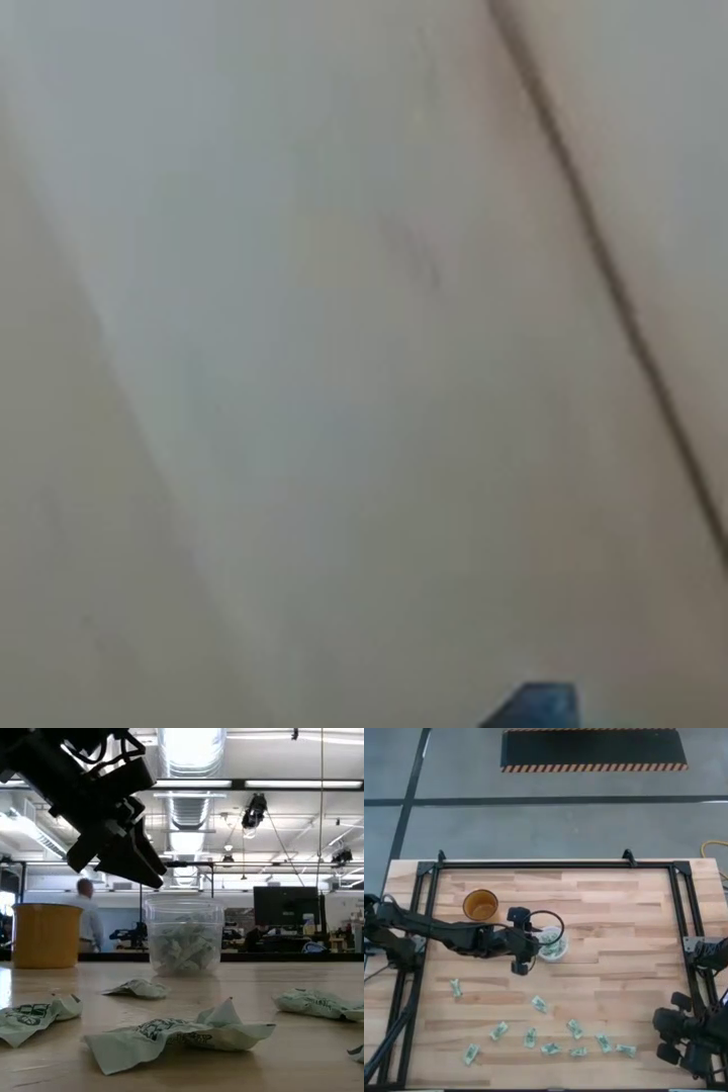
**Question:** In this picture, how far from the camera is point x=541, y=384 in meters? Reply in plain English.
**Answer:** It's roughly 0.117 m from the lens.

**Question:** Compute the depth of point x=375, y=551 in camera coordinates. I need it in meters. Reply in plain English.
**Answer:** 0.117 m or so.

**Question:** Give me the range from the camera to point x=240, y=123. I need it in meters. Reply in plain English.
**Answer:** The camera is 0.124 m from point x=240, y=123.

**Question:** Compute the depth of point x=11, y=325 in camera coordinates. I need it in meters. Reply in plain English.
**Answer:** The camera is 0.124 m from point x=11, y=325.

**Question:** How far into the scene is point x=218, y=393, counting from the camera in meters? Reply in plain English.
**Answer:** About 0.121 m.

